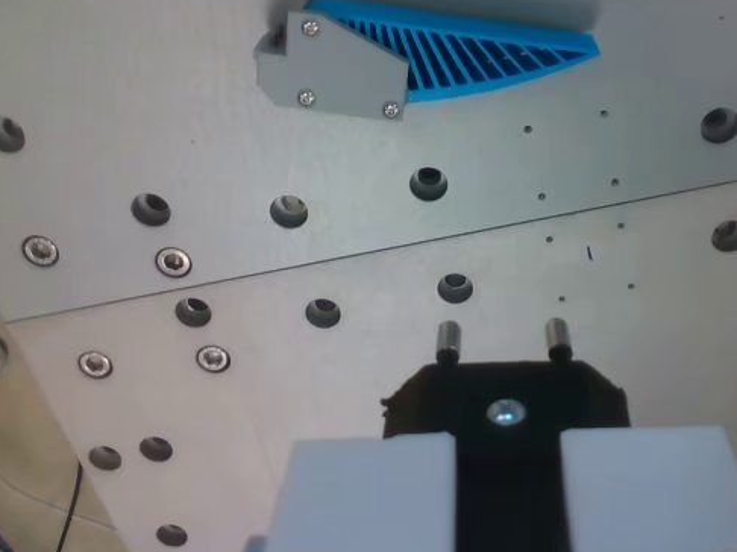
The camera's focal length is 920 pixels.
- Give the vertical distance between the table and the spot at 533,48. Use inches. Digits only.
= 1.1
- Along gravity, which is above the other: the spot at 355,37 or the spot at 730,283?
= spot at 355,37
